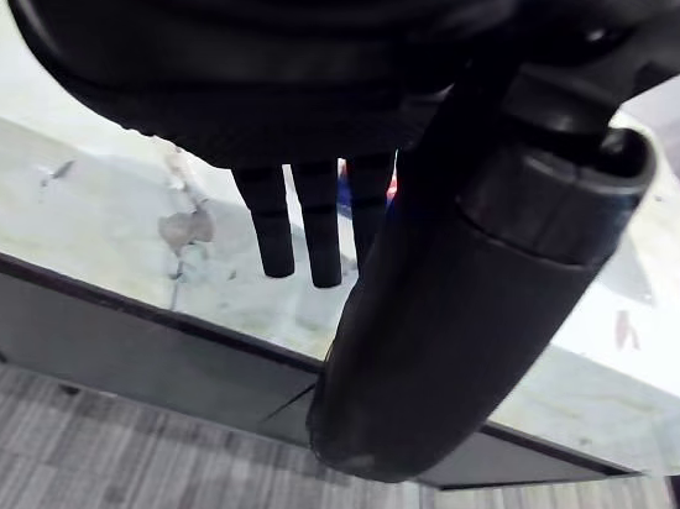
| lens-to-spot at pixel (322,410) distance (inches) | 3 |
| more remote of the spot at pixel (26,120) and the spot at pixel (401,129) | spot at pixel (26,120) |
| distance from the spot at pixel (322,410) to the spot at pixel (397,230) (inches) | 2 |
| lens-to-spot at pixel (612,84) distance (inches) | 2 |
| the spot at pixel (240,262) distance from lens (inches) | 9 |
